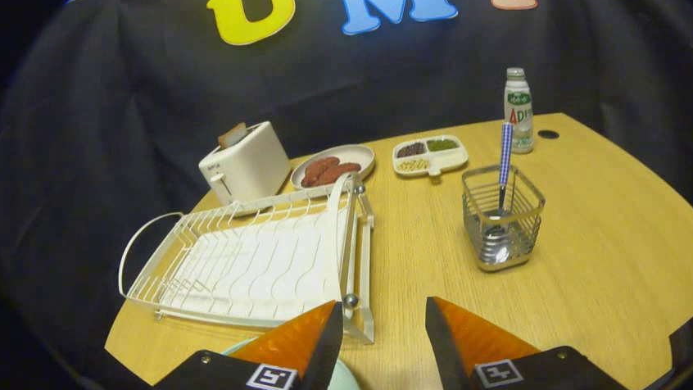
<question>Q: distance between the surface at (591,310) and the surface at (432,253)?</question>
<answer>21.1 centimetres</answer>
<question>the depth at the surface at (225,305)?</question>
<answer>33.5 centimetres</answer>
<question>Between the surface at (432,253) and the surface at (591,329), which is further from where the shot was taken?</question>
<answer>the surface at (432,253)</answer>
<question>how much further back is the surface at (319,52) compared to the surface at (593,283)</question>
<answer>51.0 centimetres</answer>
